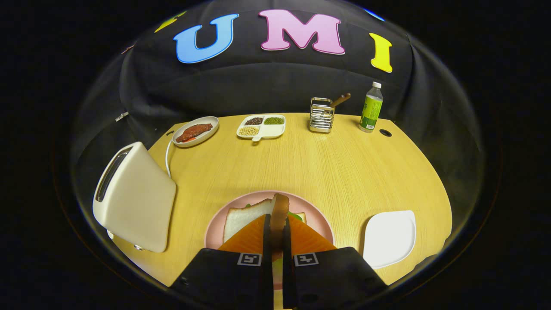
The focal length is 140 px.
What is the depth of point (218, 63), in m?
0.40
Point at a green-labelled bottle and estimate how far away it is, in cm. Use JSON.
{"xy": [373, 96], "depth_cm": 32.9}
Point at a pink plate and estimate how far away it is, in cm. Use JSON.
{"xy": [299, 206], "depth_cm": 22.3}
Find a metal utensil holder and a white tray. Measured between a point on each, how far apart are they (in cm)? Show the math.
Metal utensil holder: pixel (322, 112), depth ≈ 39.0 cm
White tray: pixel (270, 131), depth ≈ 41.4 cm
Offset in the image plane ≈ 17.0 cm
Depth offset = 41.4 - 39.0 = 2.4 cm
Total distance = √(offset in the image plane² + depth offset²) = √(17.0² + 2.4²) = 17.2 cm
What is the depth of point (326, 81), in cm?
48.1
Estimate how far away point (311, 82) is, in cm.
49.1
